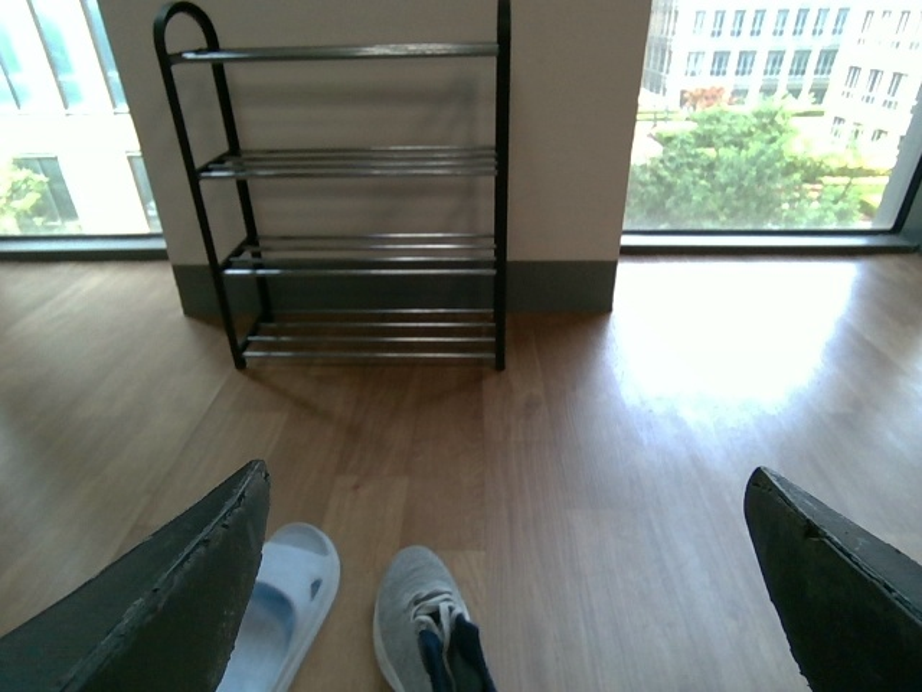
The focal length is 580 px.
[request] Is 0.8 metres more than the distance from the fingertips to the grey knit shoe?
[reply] yes
